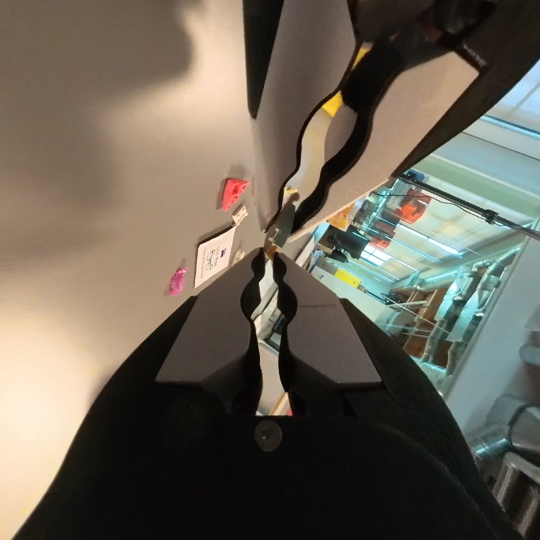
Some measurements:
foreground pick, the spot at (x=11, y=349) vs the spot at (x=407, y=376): The spot at (x=407, y=376)
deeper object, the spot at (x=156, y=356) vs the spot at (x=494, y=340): The spot at (x=494, y=340)
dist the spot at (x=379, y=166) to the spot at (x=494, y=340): 3.453 m
